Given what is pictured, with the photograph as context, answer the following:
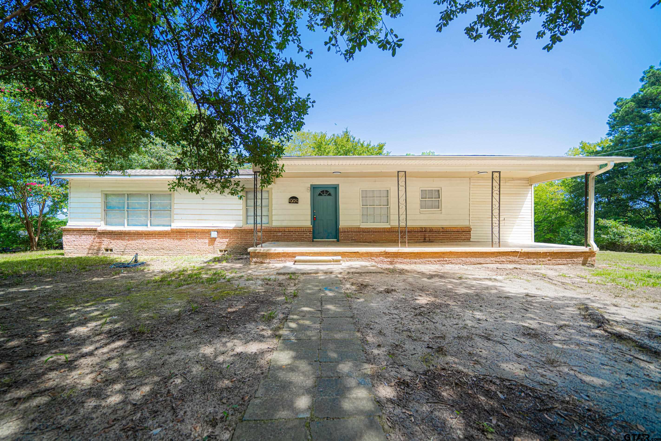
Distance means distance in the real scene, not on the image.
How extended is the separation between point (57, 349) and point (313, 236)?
24.2ft

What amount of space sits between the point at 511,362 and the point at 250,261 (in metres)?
6.35

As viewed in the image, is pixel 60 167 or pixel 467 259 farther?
pixel 60 167

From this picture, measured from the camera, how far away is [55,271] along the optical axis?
629cm

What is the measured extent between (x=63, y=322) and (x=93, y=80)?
463cm

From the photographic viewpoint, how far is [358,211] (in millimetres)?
9453

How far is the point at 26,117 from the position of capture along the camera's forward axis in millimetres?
11469

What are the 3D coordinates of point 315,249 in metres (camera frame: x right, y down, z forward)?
(-0.44, 0.85, 7.12)

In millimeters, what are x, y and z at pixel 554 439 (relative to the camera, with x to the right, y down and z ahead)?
(1340, 1311, 1429)

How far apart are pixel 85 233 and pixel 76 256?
924 mm

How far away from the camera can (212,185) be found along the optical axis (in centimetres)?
507

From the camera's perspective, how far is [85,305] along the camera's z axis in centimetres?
375

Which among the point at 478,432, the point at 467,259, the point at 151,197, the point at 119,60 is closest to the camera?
the point at 478,432

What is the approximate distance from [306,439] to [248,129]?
4.66 meters

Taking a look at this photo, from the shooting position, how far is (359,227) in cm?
944

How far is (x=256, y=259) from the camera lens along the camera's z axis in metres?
7.02

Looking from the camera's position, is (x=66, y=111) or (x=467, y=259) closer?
(x=66, y=111)

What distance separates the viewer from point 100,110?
16.6 feet

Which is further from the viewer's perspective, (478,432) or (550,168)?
(550,168)

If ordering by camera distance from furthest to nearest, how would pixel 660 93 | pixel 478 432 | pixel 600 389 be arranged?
pixel 660 93 > pixel 600 389 > pixel 478 432

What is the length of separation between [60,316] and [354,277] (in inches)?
190

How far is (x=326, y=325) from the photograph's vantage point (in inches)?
117

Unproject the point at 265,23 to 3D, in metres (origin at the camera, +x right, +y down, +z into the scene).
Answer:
(-1.13, -3.45, 4.17)
